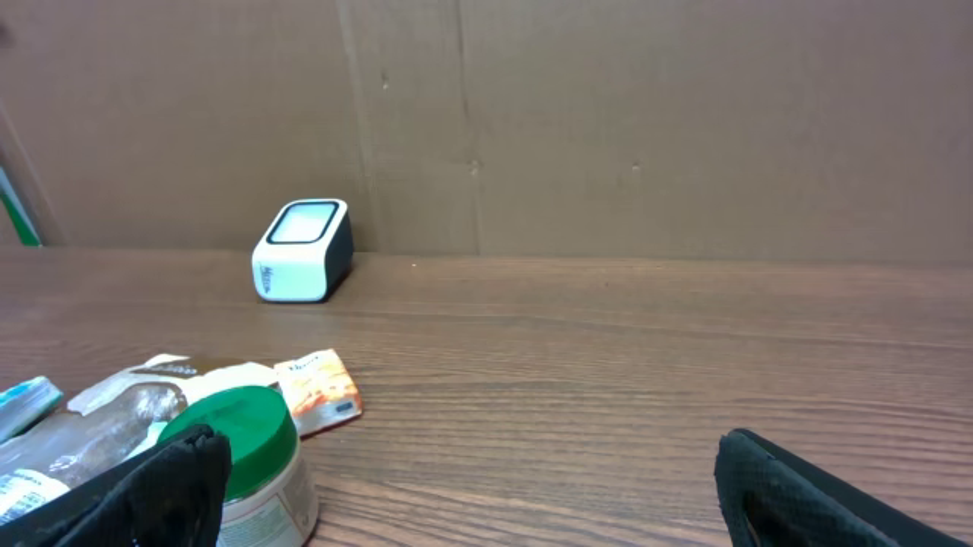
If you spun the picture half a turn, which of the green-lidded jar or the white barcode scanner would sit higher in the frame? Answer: The green-lidded jar.
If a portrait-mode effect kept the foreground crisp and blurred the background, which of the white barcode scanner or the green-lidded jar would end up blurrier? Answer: The white barcode scanner.
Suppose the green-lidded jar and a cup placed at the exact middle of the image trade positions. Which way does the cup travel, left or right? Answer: Left.
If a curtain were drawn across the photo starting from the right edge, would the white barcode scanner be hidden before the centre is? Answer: No.
